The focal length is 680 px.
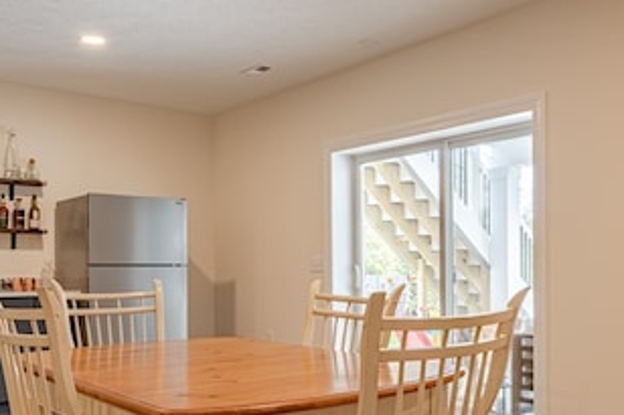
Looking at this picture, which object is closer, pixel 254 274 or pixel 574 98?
pixel 574 98

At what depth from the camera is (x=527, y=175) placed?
4.14m

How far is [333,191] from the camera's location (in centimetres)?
521

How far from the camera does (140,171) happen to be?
6063 mm

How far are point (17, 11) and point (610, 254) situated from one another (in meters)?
3.47

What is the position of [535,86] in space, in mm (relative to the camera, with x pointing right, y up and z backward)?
(1247, 665, -3854)

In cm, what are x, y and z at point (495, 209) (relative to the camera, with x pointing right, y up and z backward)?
(117, -2, -434)

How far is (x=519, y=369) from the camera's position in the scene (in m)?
4.12

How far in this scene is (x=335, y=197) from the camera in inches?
205

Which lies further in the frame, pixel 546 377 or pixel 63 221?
pixel 63 221

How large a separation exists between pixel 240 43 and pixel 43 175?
209cm

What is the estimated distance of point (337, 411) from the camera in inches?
62.2

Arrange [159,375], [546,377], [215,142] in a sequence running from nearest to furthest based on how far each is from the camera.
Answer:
[159,375] → [546,377] → [215,142]

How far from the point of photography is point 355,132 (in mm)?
5017

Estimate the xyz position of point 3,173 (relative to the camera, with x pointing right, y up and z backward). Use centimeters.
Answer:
(-237, 25, -528)

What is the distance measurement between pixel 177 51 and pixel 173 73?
1.75 feet

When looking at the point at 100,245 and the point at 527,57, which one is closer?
the point at 527,57

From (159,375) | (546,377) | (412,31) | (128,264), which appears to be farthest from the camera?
(128,264)

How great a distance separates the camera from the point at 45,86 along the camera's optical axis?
5.50 metres

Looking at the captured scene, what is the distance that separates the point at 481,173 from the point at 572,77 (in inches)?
36.8

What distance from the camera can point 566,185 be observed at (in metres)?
3.67

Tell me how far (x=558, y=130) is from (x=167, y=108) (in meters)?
3.70

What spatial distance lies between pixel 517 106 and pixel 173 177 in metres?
3.41
